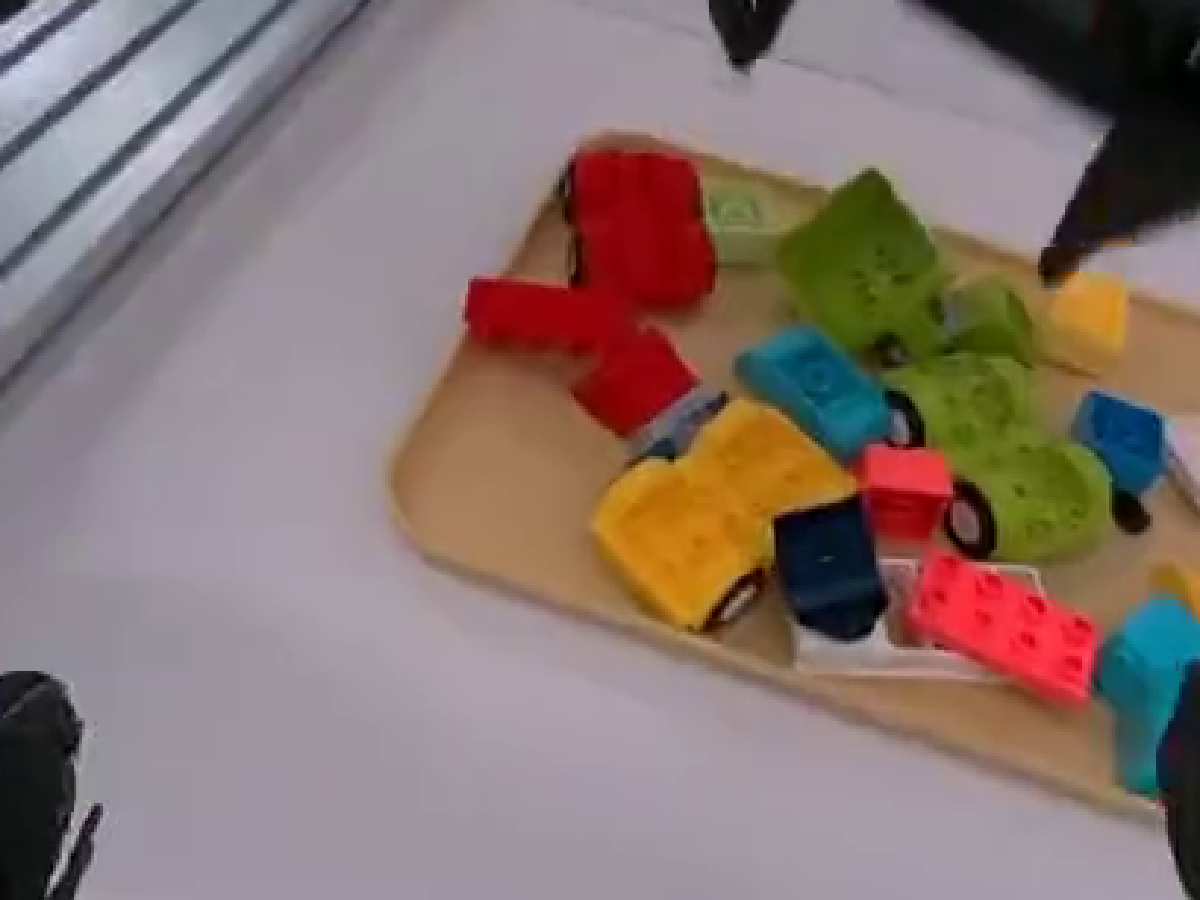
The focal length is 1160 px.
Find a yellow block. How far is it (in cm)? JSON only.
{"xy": [1089, 310], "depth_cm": 52.4}
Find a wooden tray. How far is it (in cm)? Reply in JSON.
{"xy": [501, 469], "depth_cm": 43.8}
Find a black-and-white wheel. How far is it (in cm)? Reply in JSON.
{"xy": [972, 527], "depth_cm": 43.3}
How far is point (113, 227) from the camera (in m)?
0.451
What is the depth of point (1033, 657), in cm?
38.6
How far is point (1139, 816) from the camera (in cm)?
38.1
